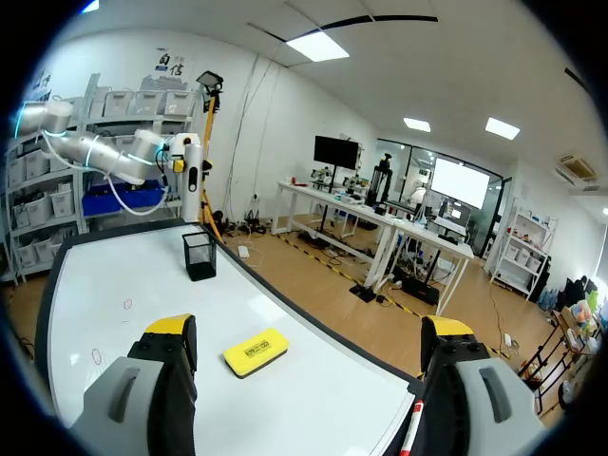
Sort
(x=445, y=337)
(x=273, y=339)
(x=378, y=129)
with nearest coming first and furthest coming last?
(x=445, y=337), (x=273, y=339), (x=378, y=129)

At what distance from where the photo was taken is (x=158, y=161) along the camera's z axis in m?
0.47

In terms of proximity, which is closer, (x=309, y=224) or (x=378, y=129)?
(x=309, y=224)

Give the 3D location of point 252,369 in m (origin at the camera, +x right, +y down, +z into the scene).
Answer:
(-0.085, 0.204, 0.240)

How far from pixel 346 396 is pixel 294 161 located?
11.381ft

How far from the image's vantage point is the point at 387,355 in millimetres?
1148

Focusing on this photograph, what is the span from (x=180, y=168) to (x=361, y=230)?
3.83 meters

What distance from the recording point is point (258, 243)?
2464 mm

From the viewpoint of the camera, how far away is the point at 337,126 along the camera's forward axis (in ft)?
12.73

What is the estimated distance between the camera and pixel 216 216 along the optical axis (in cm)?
212.6

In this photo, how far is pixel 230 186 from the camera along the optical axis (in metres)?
2.61

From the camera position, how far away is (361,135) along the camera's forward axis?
4.66 metres

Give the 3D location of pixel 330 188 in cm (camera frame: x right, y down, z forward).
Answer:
(27.6, -57.0, 256.0)

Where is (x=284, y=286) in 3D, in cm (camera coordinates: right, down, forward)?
(-22.1, 48.9, 176.0)

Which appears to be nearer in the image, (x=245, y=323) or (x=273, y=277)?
(x=245, y=323)

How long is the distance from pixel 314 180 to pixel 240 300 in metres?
2.93

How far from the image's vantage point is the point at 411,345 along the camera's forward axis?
124.1 centimetres

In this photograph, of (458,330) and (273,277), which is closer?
(458,330)

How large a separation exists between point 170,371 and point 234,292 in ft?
1.38

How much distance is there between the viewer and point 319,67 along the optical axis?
7.839ft

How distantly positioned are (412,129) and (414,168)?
45.83 inches

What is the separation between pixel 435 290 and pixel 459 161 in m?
4.24

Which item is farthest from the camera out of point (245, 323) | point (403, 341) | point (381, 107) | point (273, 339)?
point (381, 107)
